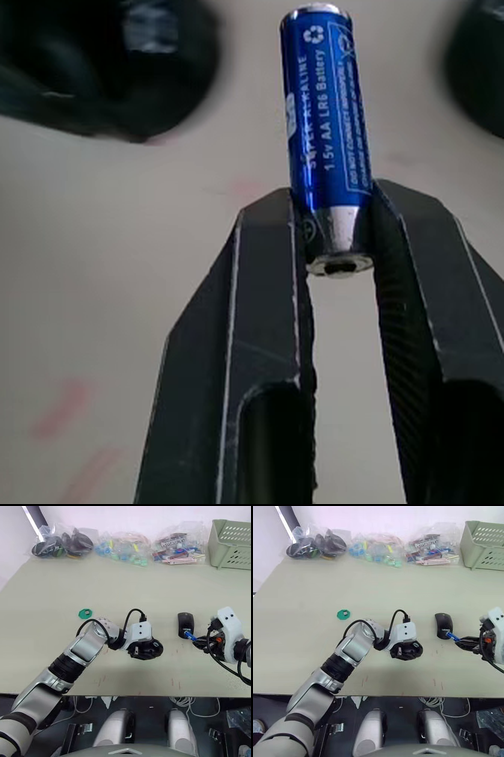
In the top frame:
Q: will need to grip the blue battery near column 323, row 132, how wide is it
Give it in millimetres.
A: 13
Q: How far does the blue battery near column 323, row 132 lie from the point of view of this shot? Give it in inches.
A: 3.9
